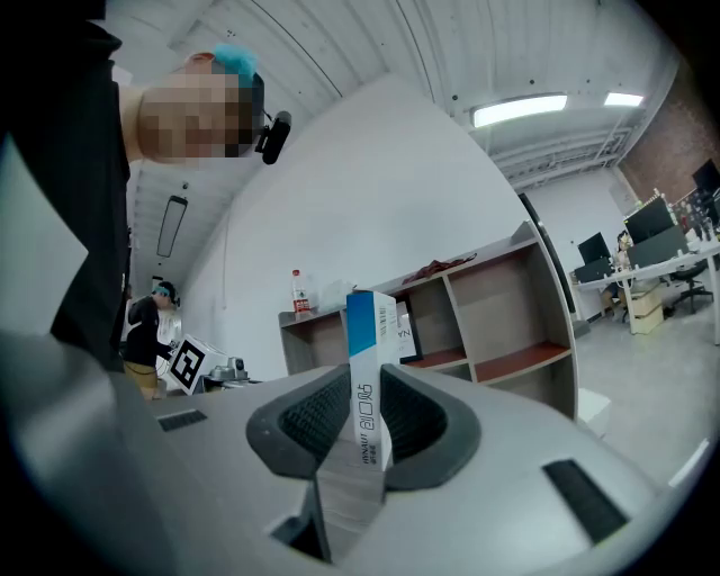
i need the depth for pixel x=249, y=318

About 101.7 centimetres

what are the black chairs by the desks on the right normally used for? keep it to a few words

sitting at a desk

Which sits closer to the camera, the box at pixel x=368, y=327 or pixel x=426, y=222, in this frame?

The box at pixel x=368, y=327

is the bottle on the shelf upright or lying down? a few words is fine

it's standing upright

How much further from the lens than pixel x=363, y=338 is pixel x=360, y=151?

About 64.2 centimetres

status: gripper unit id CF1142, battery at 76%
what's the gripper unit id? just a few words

it's CF1142

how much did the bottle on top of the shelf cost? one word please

unknown

